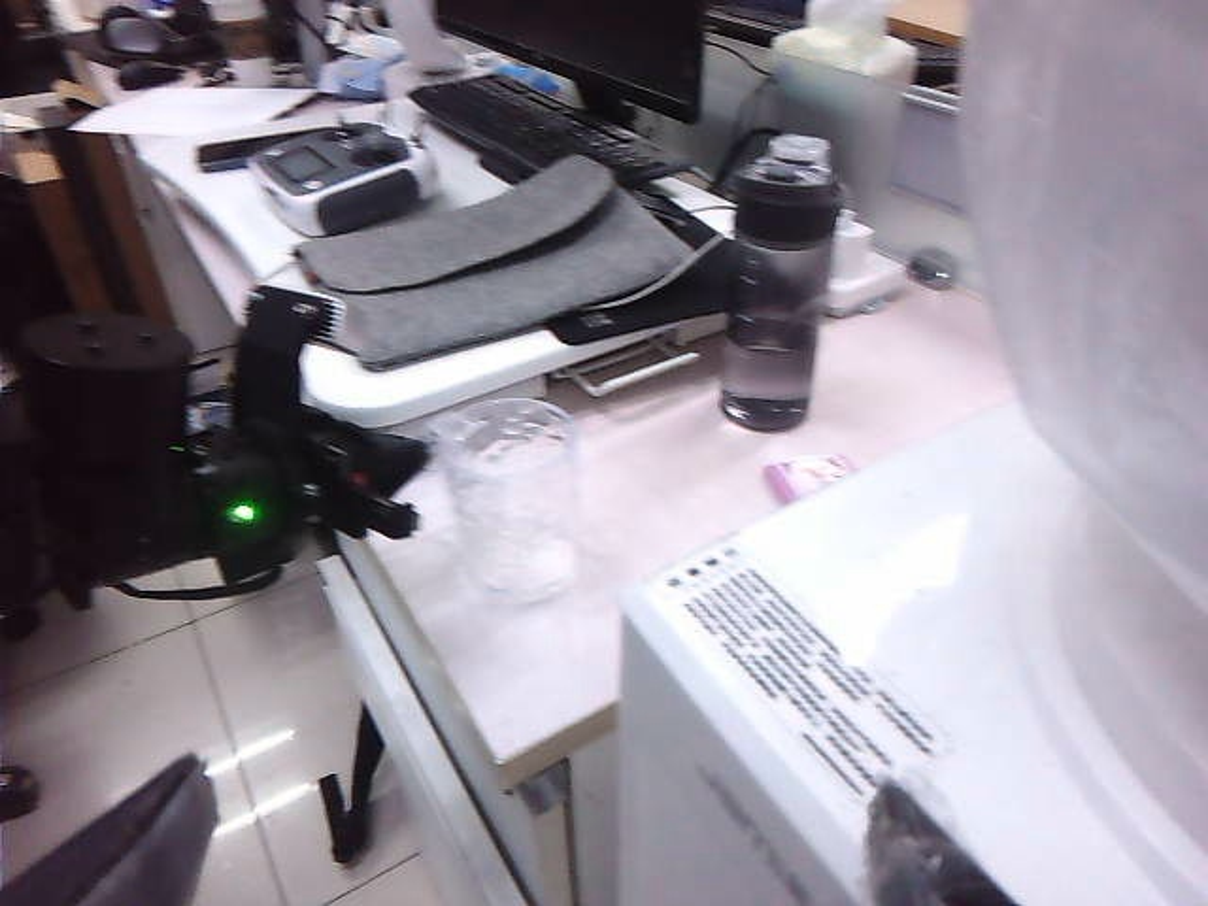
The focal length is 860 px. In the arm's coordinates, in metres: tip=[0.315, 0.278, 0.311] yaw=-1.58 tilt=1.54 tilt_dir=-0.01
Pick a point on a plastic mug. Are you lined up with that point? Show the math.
Plastic mug: at (525, 538)
Going straight down, the gripper lands: below the picture
Offset right in the picture ≈ -0.056 m
Offset up in the picture ≈ 0.318 m
Picture right, in the arm's axes = (cos(yaw), sin(yaw)) = (cos(-1.58), sin(-1.58)) = (-0.009, -1.000)
Picture up, in the arm's axes = (-sin(yaw), cos(yaw)) = (1.000, -0.009)
Move = offset right × picture right + offset up × picture up = -0.056 × (-0.009, -1.000) + 0.318 × (1.000, -0.009) = (0.319, 0.053) m
New position = tip + move = (0.315, 0.278) + (0.319, 0.053) = (0.634, 0.331) m
Distance to move = √(0.319² + 0.053²) = 0.323 m
Lined up (within 0.02 m)? 0.323 ≥ 0.02, so no
